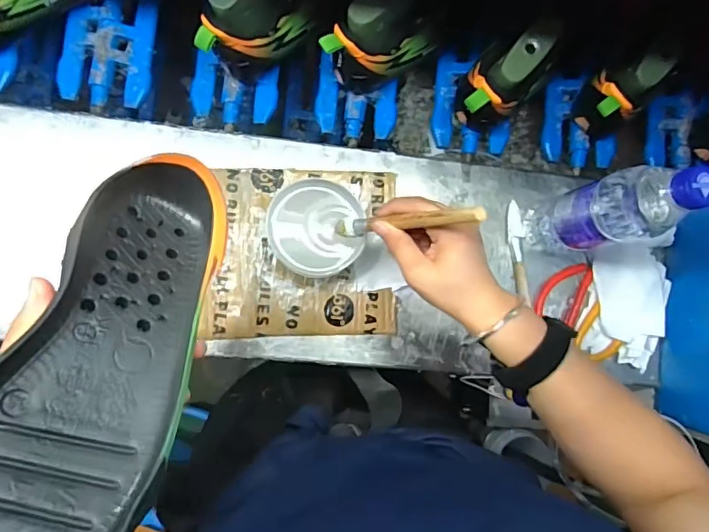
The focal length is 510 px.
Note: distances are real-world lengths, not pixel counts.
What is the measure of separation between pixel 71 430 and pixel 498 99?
464 mm

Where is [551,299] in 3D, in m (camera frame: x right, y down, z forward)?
(0.230, 0.038, 0.591)

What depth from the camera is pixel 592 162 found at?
0.654 meters

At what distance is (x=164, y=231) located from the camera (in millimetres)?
324

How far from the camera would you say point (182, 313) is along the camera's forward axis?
0.992 feet

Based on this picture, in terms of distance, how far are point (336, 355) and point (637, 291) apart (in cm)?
35.5

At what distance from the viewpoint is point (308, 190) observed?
0.504m

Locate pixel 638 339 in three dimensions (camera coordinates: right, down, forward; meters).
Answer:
(0.330, 0.085, 0.584)

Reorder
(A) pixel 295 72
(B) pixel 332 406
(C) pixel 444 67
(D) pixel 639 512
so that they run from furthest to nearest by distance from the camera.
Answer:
(A) pixel 295 72
(C) pixel 444 67
(B) pixel 332 406
(D) pixel 639 512

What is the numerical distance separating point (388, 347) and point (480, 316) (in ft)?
0.654

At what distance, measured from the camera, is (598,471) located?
36.0 centimetres

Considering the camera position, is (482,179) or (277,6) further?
(482,179)

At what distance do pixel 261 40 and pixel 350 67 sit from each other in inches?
4.04

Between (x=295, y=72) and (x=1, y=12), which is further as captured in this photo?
(x=295, y=72)

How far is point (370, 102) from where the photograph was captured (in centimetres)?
61.9

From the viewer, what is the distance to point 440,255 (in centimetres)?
37.9

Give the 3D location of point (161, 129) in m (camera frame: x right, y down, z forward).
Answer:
(-0.205, -0.146, 0.554)

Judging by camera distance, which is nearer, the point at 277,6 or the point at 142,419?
the point at 142,419

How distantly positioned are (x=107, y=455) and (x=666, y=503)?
13.37 inches

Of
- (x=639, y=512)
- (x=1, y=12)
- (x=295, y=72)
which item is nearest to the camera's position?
(x=639, y=512)

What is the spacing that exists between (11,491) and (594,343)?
1.870 ft

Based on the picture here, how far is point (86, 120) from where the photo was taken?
546mm

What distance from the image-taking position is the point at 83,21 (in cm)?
58.7
